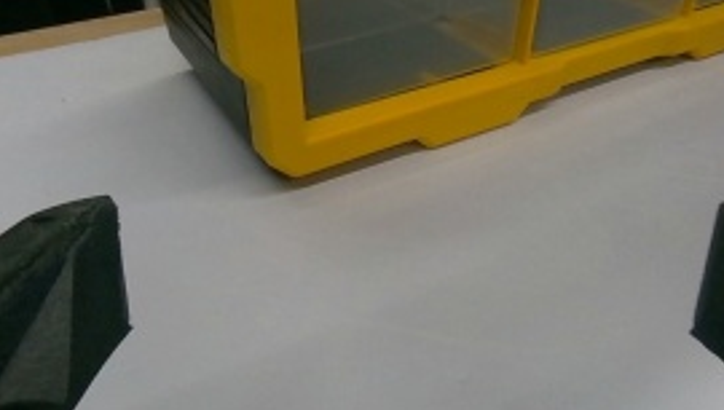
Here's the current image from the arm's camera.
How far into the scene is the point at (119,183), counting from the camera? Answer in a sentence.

The depth is 25.2 centimeters.

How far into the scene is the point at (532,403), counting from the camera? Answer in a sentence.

The depth is 16.6 centimeters.

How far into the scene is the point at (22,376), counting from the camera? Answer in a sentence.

The depth is 6.6 centimeters.

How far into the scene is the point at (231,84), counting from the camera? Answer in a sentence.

The depth is 24.1 centimeters.

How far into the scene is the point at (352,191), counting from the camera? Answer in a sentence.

The depth is 24.6 centimeters.

